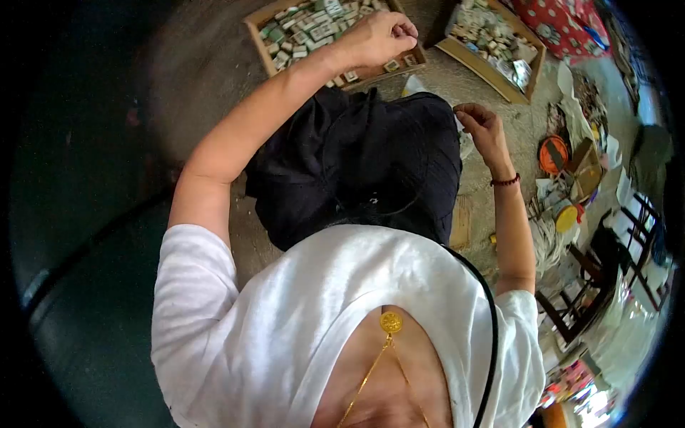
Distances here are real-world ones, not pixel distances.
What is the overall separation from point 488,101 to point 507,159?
0.49 m

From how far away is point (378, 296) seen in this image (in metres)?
0.20

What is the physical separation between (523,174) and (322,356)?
895 millimetres

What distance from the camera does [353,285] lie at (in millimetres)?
197

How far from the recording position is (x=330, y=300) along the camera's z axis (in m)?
0.18

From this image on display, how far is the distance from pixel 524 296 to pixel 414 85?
0.61 meters

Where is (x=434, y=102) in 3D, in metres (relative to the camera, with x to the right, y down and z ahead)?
(0.176, -0.213, 0.363)

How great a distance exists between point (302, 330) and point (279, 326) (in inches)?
0.77

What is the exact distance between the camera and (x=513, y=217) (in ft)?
0.85

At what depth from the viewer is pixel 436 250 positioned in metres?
0.22

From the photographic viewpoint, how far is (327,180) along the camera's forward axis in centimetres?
34.7

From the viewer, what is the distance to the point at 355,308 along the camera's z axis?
0.18 metres

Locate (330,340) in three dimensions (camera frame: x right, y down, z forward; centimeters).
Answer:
(-1.1, 10.0, 15.0)

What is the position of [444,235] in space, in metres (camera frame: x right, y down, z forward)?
(0.209, 0.050, 0.426)

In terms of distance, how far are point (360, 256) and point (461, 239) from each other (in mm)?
715

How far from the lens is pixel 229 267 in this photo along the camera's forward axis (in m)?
0.18

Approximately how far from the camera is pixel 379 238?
0.24 m
